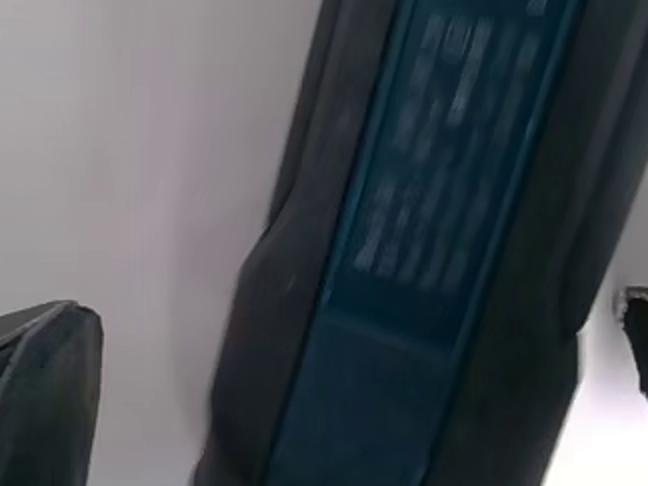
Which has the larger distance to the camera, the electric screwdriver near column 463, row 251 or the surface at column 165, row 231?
The surface at column 165, row 231 is deeper.
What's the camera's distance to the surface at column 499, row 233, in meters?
Looks like 0.08 meters.
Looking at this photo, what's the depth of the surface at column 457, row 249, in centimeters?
It's about 7 centimeters away.
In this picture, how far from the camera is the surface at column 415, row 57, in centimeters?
The depth is 7 centimeters.
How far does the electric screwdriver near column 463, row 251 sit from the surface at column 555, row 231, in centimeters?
About 1 centimeter, straight-line.
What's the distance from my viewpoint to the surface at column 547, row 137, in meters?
It's roughly 0.07 meters from the lens.
